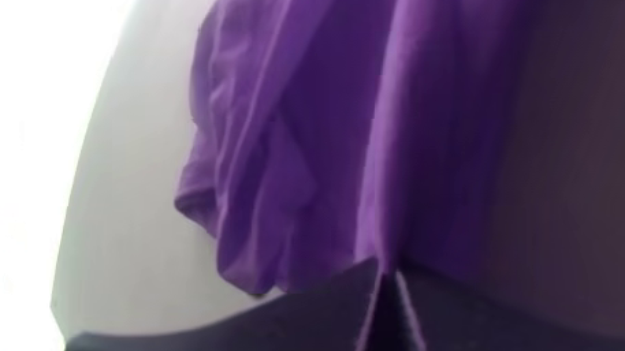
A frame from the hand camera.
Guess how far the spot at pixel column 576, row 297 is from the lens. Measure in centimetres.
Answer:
Maybe 14.7 cm.
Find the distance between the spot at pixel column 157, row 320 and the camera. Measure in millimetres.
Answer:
The camera is 342 mm from the spot at pixel column 157, row 320.
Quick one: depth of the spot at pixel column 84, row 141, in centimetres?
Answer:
Somewhere near 54.6 cm.
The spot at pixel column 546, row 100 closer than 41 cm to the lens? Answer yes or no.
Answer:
Yes.
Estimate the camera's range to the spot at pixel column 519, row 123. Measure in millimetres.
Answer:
Its depth is about 175 mm.
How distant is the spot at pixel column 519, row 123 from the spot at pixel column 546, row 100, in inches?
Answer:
Just about 0.6 in.
